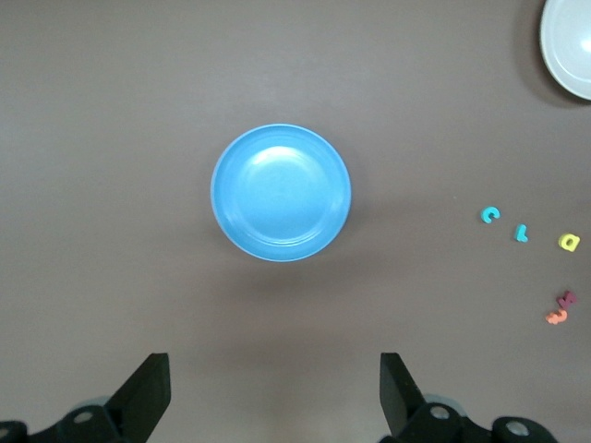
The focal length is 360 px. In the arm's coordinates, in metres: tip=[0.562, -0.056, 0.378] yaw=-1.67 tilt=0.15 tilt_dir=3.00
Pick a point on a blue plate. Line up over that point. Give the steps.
Blue plate: pixel (280, 180)
Going straight down, the gripper lands at: (292, 206)
Error right in the picture ≈ -0.018 m
Error up in the picture ≈ 0.038 m
Picture right, in the arm's axes = (cos(yaw), sin(yaw)) = (cos(-1.67), sin(-1.67)) = (-0.099, -0.995)
Picture up, in the arm's axes = (-sin(yaw), cos(yaw)) = (0.995, -0.099)
Move = error right * picture right + error up * picture up = -0.018 * (-0.099, -0.995) + 0.038 * (0.995, -0.099) = (0.040, 0.014) m
New position = tip + move = (0.562, -0.056) + (0.040, 0.014) = (0.602, -0.042) m
Distance to move = sqrt(0.040^2 + 0.014^2) = 0.042 m
Lined up already (within 0.02 m)? 0.042 >= 0.02, so no
